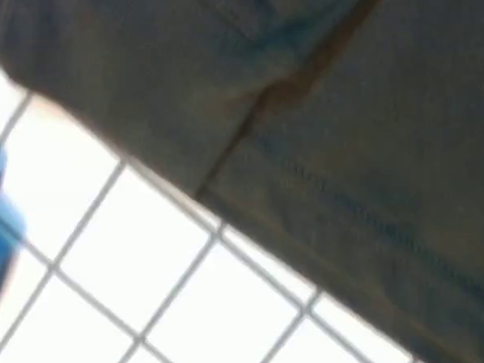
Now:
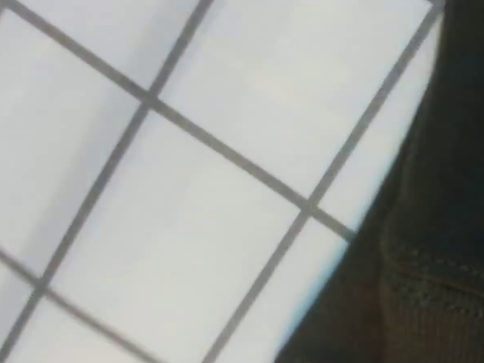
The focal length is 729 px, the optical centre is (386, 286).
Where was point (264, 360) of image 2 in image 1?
out of view
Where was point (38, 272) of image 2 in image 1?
out of view
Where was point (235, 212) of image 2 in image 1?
out of view
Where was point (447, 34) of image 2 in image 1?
out of view
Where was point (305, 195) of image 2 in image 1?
out of view
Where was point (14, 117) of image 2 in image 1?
out of view
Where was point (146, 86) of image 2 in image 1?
out of view
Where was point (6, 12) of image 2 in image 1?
out of view
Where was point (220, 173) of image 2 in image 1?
out of view
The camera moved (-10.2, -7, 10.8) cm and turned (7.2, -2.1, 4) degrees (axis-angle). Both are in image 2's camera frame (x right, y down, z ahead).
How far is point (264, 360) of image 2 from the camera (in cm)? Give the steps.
In image 1: out of view, so can't triangulate
Depth by eye ~ 14.6 cm
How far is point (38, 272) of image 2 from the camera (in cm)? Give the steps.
In image 1: out of view, so can't triangulate
Depth by eye ~ 15.3 cm
